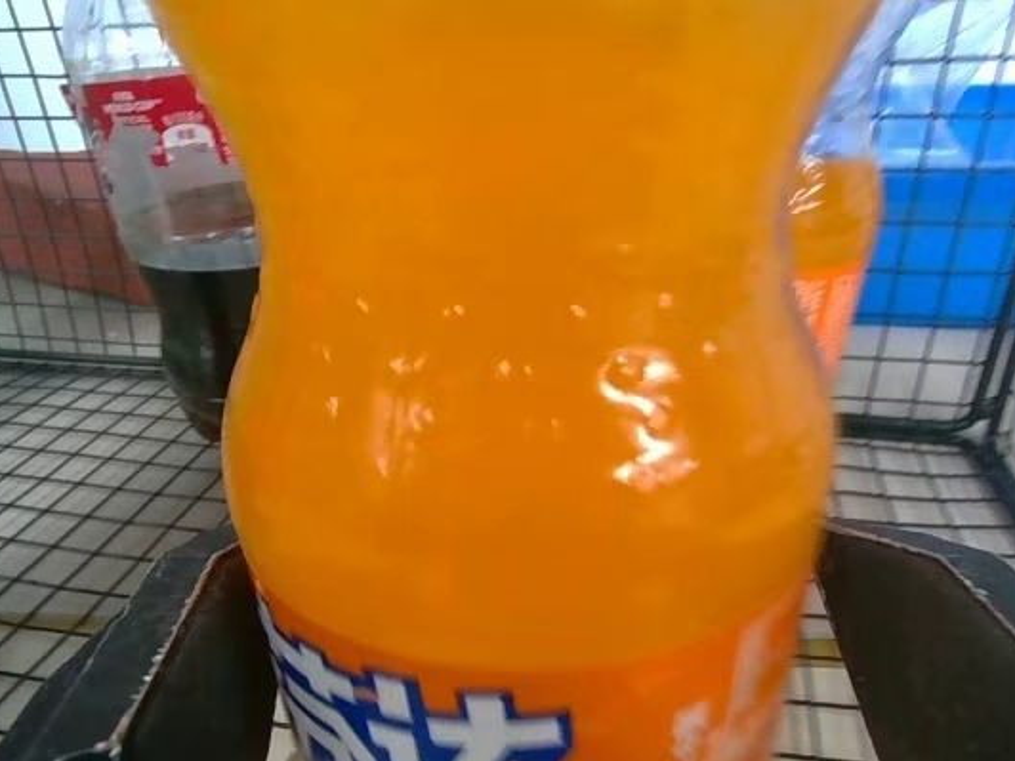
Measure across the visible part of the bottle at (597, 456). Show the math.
Actual span ≈ 5.3 cm
Edges: (224, 456), (830, 456)
Span in the image = 830 − 224 = 606 px
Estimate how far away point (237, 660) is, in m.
0.07
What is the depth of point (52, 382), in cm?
27.8
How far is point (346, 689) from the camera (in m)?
0.06
